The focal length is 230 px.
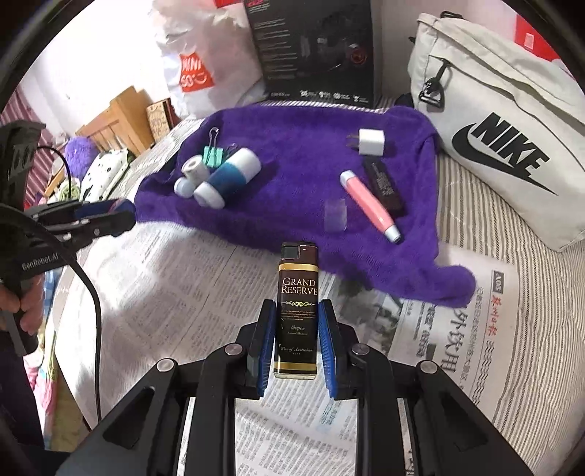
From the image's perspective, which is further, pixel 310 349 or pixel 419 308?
pixel 419 308

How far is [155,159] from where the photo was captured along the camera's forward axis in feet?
1.182

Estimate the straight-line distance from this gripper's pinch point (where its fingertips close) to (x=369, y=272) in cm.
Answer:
5.9

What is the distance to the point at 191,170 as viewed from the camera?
0.244 meters

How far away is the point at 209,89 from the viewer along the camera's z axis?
1.046 feet

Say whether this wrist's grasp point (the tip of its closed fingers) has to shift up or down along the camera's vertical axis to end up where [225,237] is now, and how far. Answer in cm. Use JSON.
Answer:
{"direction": "up", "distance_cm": 4.7}

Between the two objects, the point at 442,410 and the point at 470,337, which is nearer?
the point at 442,410

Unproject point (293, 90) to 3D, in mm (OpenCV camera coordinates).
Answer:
(-7, -297, 347)

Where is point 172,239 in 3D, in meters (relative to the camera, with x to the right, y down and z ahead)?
(-0.147, -0.011, 0.237)

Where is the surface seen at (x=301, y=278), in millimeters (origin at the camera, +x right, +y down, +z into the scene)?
(2, 17, 127)

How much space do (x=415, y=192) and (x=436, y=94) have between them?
0.138 m

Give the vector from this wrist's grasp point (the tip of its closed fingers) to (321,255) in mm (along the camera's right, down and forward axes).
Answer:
(17, -31, 37)

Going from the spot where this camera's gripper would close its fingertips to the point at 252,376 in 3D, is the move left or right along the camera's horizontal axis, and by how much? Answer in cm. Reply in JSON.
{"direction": "left", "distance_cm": 1.7}

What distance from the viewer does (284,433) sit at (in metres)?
0.121

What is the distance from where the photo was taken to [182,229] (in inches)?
9.49

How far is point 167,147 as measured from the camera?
0.377m

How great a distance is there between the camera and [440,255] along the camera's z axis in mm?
172

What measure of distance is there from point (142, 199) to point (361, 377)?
304 millimetres

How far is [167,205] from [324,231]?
0.573 ft

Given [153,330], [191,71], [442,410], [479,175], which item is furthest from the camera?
[191,71]

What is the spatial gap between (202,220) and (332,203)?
125 mm

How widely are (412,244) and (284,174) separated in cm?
16.0

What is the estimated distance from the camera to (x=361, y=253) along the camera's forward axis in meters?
0.147

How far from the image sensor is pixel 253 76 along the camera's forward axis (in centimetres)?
33.8

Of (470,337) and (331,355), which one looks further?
(470,337)

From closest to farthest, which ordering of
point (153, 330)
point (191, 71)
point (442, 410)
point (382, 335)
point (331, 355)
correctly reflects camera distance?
point (442, 410), point (331, 355), point (382, 335), point (153, 330), point (191, 71)

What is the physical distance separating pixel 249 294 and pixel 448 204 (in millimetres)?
222
